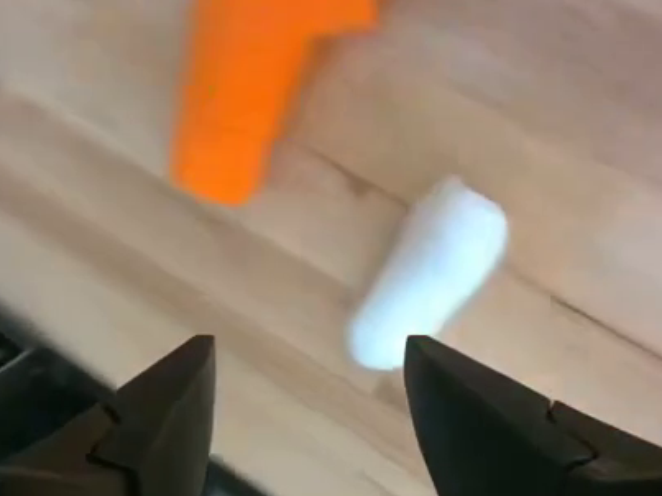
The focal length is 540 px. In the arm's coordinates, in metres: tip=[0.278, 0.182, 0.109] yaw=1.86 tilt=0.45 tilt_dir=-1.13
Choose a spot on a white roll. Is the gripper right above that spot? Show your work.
White roll: at (447, 252)
Spot straight below the gripper: (437, 204)
Error right in the image ≈ 0.008 m
Error up in the image ≈ -0.015 m
Image right, in the arm's axes = (cos(yaw), sin(yaw)) = (cos(1.86), sin(1.86)) = (-0.285, 0.958)
Image up, in the arm's axes = (-sin(yaw), cos(yaw)) = (-0.958, -0.285)
Move = error right * image right + error up * image up = 0.008 * (-0.285, 0.958) + (-0.015) * (-0.958, -0.285) = (0.012, 0.012) m
New position = tip + move = (0.278, 0.182) + (0.012, 0.012) = (0.290, 0.194) m
Length of the move = sqrt(0.012^2 + 0.012^2) = 0.017 m
Lined up (within 0.02 m)? 0.017 < 0.02, so yes
